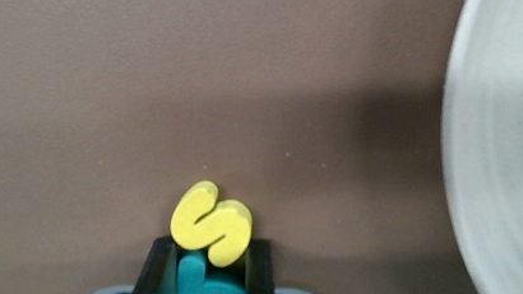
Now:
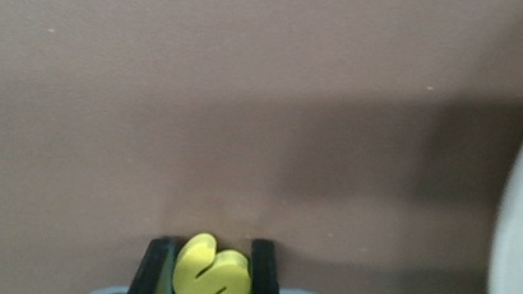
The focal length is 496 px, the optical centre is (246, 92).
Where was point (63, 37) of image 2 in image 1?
out of view
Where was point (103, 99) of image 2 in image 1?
[42, 44]
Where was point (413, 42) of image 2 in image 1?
out of view
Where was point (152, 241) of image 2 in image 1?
on the gripper
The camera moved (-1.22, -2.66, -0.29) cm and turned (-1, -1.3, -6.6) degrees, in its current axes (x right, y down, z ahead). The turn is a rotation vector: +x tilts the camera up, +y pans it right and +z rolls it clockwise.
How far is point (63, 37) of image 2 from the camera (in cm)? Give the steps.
Match in image 1: out of view, so can't triangulate
Depth ≈ 15.2 cm
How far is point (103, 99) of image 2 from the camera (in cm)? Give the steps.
Match in image 1: (42, 44)
Lens distortion: small
Corrected for the turn = (42, 44) rotated by (1, 1.3, 6.6) degrees = (62, 13)
Disparity in y = 13 − 99 = -86 px
Pixels from centre = 13 − 92 = -79 px
Depth = (focal length × move down − pixels from centre × move ahead) ÷ disparity = (496 × (-2.66) − (-79) × (-0.29)) ÷ (-86) = (-1319.36 − 22.91) ÷ (-86) = -1342.27 ÷ (-86) = 15.6 cm
